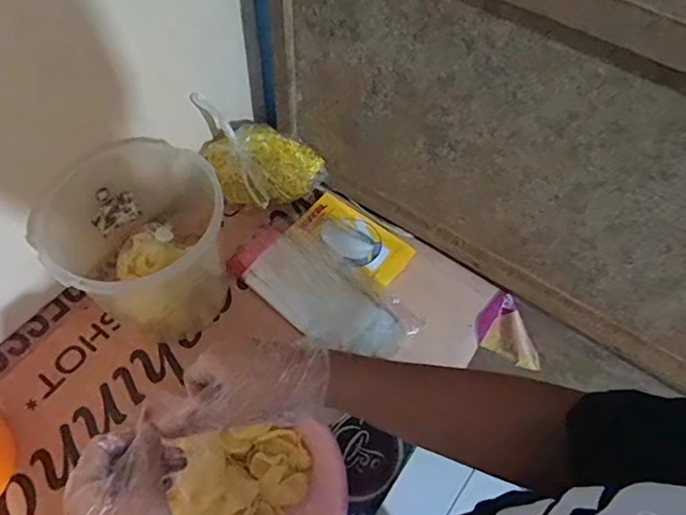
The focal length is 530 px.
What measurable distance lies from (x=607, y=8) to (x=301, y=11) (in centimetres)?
42.1

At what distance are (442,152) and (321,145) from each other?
242 mm

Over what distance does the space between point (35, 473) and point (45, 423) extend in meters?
0.073

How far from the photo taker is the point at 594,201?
70.8 centimetres

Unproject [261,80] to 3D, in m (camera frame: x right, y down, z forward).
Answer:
(-0.159, -0.344, 1.014)

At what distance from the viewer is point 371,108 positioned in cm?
83.5

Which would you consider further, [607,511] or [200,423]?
[200,423]

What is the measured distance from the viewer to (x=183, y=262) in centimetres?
75.3

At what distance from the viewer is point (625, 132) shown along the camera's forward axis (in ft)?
2.017

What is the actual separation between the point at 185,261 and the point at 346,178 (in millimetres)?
359

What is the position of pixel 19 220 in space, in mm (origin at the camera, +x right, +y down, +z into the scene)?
(-467, -54, 733)

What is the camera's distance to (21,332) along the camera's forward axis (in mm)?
852

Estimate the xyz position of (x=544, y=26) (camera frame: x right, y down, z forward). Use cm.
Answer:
(21.3, -24.6, 57.2)

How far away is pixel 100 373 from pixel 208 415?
1.494 feet

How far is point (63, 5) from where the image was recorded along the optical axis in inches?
25.49

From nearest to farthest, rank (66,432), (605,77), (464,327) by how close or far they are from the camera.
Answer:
(605,77) → (66,432) → (464,327)

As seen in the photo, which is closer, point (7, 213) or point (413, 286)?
point (7, 213)

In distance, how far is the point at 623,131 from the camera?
2.014ft

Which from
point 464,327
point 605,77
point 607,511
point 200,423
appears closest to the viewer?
point 607,511

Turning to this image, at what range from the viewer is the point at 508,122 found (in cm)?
70.3

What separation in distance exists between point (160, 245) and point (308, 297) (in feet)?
0.853

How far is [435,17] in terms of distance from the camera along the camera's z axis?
65.6 cm

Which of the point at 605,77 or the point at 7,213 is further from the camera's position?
the point at 7,213
